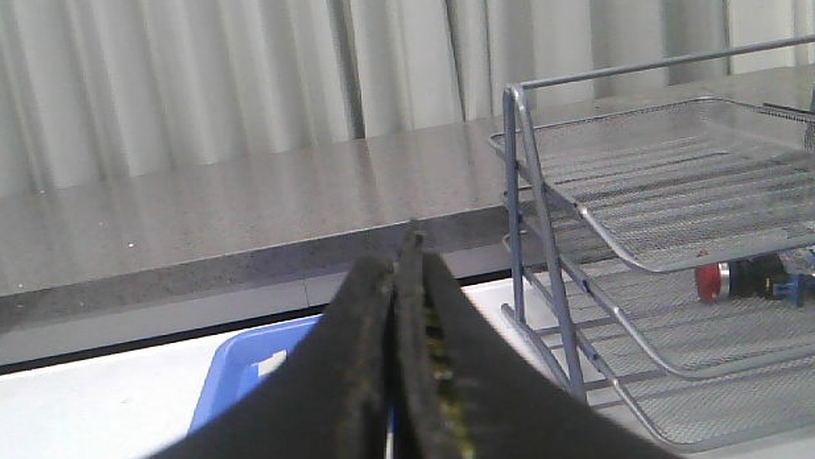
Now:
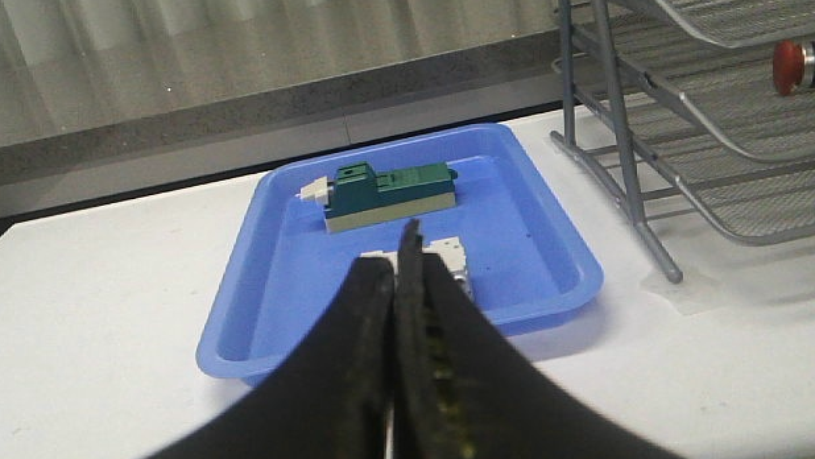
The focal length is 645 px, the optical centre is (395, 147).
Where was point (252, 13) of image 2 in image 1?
[217, 157]
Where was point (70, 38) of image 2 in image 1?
[31, 176]
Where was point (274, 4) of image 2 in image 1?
[239, 149]
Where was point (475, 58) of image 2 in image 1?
[432, 228]
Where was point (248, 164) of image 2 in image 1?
[207, 324]
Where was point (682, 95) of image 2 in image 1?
[616, 309]
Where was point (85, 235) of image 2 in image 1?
[31, 402]
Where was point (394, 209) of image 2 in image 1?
hidden
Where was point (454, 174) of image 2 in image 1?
hidden
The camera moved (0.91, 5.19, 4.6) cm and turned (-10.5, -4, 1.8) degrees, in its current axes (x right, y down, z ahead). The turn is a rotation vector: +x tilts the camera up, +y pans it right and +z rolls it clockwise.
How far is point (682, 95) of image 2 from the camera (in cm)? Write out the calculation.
Same point in image 1: (616, 309)
Lens distortion: small
With the camera's turn undone = (616, 309) rotated by (10.5, 4, -1.8) degrees = (664, 183)
Parallax in y = 183 - 95 = 88 px
Pixels from centre = 183 - 147 = 36 px
Depth = (focal length * move down - pixels from centre * move ahead) / parallax = (645 * 5.19 - 36 * 4.6) / 88 = (3347.55 - 165.6) / 88 = 3181.95 / 88 = 36.2 cm
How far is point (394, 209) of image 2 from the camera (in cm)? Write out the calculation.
Same point in image 1: hidden, so can't triangulate
Depth: about 57.6 cm
